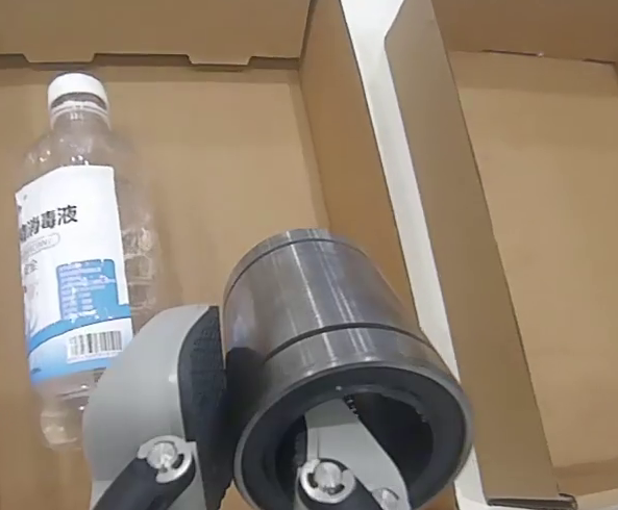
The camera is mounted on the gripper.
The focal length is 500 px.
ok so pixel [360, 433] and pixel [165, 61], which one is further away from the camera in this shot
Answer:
Pixel [165, 61], it's more distant.
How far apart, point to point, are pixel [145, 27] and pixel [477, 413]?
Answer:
Roughly 292 mm in a straight line.
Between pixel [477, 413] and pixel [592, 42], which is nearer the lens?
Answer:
Looks like pixel [477, 413].
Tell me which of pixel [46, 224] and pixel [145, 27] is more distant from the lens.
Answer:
Pixel [145, 27] is the farther one.
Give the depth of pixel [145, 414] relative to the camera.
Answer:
Its depth is about 97 mm.
